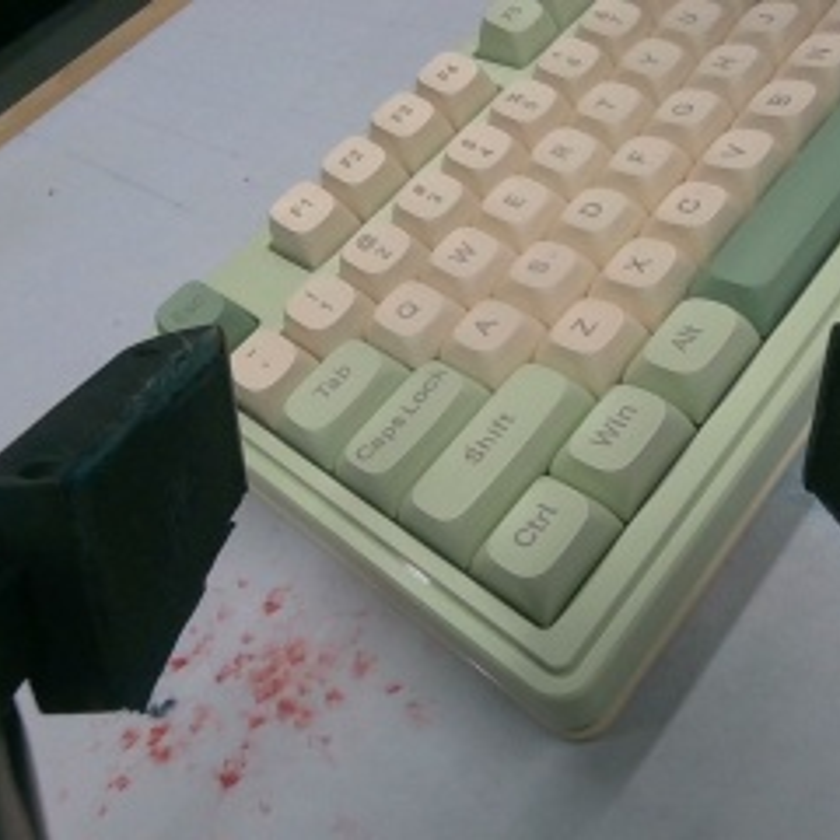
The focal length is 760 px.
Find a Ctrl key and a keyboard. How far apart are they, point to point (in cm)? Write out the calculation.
Ctrl key: pixel (551, 540), depth ≈ 12.8 cm
Keyboard: pixel (652, 183), depth ≈ 17.0 cm
Offset in the image plane ≈ 7.8 cm
Depth offset = 17.0 - 12.8 = 4.2 cm
Total distance = √(offset in the image plane² + depth offset²) = √(7.8² + 4.2²) = 8.9 cm
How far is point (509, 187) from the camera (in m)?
0.179
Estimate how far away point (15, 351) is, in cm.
26.0
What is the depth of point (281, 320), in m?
0.182
